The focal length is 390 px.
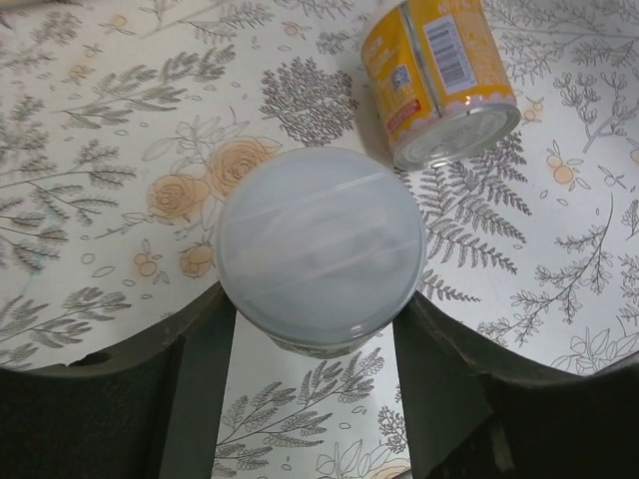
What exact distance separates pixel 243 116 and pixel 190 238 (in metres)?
0.08

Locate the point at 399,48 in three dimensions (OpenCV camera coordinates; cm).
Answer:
(3.7, -9.5, 18.5)

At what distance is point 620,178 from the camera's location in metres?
0.24

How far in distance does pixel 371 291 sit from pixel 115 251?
0.15 meters

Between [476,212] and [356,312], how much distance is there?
0.472 ft

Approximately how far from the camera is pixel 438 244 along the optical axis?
0.726 ft

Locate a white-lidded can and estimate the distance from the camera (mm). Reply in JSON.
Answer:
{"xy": [319, 249], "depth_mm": 121}

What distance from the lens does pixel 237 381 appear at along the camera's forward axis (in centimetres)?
19.7

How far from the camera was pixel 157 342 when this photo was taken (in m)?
0.09

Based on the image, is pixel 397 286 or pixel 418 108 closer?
pixel 397 286

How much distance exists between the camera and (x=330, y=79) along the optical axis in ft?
0.79

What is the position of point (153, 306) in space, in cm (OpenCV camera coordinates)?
(-8.9, 3.2, 20.2)

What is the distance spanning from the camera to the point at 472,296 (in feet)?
0.71

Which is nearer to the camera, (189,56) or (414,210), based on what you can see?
(414,210)

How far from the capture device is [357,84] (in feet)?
0.79

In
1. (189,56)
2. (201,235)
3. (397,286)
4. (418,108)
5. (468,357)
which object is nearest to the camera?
(468,357)

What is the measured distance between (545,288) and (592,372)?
5.1 cm

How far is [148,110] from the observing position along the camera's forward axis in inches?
8.94
